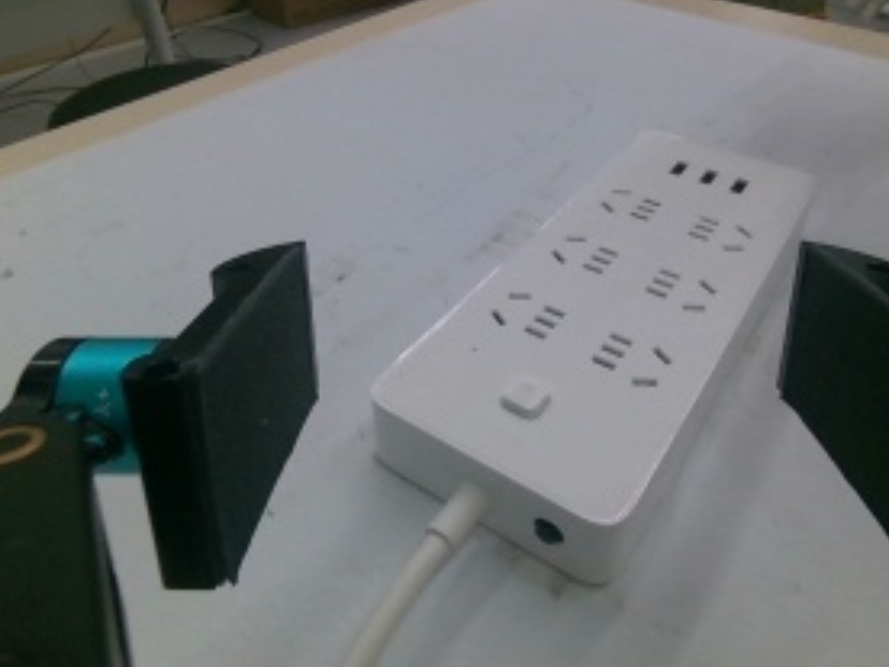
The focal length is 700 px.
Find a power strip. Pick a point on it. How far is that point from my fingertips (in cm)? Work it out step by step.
Where the fingertips would meet: at (549, 292), depth ≈ 11.2 cm
Power strip: at (545, 401), depth ≈ 20.9 cm
Ahead = object depth - fingertip depth = 20.9 - 11.2 = 9.7 cm
Right of the fingertips ≈ 0.8 cm
Down from the fingertips ≈ 3.4 cm
Total distance = sqrt(ahead^2 + right^2 + down^2) = sqrt(9.7^2 + 0.8^2 + 3.4^2) = 10.3 cm
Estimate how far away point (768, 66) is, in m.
0.496
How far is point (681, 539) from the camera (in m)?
0.207
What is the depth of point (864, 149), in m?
0.399
